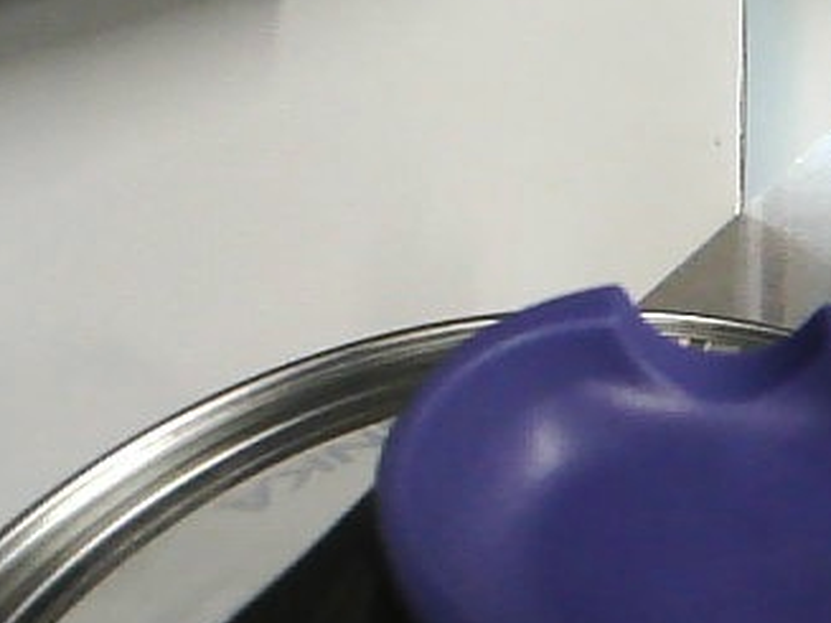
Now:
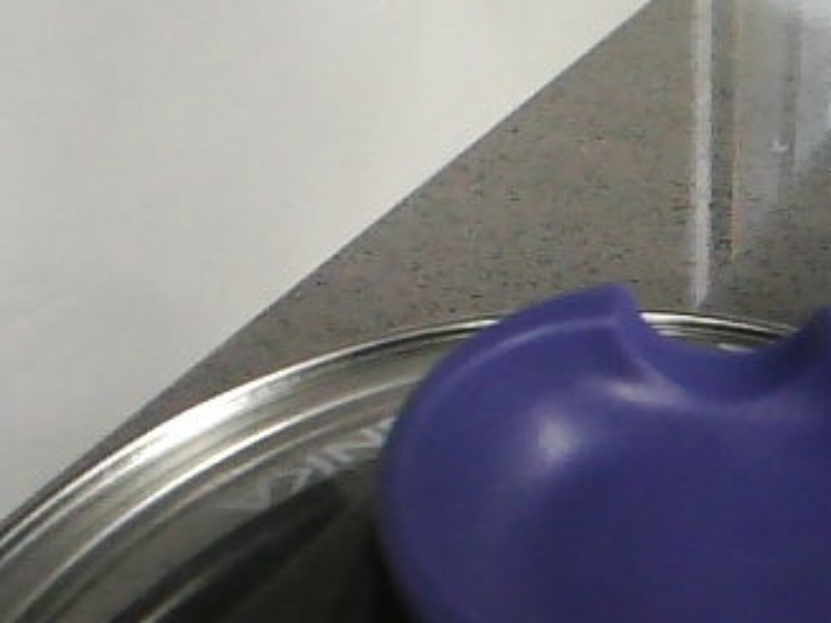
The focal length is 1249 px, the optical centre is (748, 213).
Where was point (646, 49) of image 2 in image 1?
[696, 293]
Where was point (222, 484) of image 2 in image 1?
moved
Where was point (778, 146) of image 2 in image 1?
hidden
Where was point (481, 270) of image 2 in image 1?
hidden
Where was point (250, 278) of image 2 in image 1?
hidden
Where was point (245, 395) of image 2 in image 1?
moved
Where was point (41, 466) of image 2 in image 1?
out of view
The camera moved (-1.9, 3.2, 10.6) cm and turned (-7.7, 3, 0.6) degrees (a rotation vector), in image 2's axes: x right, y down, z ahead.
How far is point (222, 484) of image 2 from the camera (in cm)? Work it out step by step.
In image 1: it moved, so can't triangulate
Estimated depth ≈ 17.4 cm
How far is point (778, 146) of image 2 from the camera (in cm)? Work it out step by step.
In image 1: hidden, so can't triangulate
Estimated depth ≈ 58.3 cm
